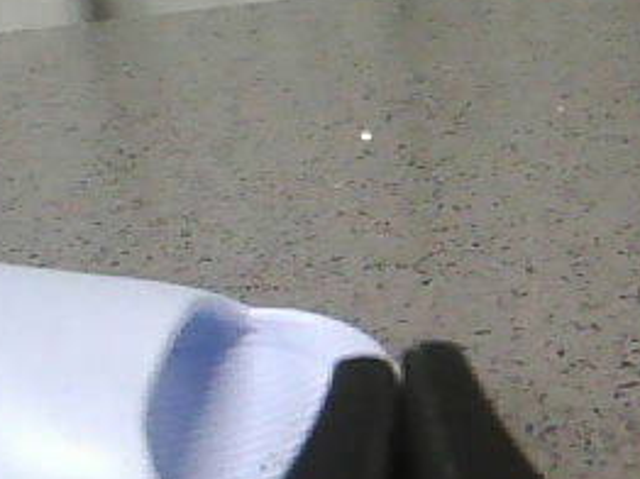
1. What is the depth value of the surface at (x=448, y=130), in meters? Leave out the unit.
0.433
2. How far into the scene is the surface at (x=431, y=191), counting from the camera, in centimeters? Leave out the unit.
39.2
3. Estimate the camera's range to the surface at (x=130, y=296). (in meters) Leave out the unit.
0.274
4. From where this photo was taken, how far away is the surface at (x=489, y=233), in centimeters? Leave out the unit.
35.9
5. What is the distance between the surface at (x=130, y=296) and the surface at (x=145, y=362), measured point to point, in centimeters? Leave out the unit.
2.8
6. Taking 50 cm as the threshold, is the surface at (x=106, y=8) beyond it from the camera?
yes
